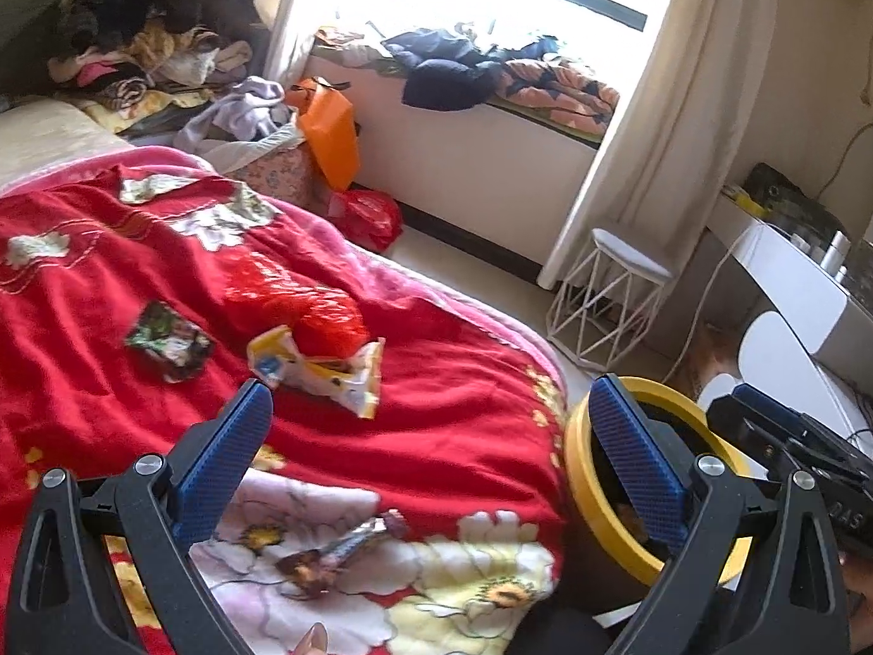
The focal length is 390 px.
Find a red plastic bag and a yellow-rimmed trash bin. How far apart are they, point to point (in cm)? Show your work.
Red plastic bag: at (367, 216), depth ≈ 155.5 cm
Yellow-rimmed trash bin: at (606, 573), depth ≈ 23.0 cm
Offset across the image ≈ 63.0 cm
Depth offset = 155.5 − 23.0 = 132.5 cm
Total distance = √(offset across the image² + depth offset²) = √(63.0² + 132.5²) = 146.7 cm
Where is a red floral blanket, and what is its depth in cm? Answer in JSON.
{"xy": [410, 607], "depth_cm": 17.2}
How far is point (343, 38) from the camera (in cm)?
164.0
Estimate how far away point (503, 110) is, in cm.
144.8
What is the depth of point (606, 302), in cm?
150.0
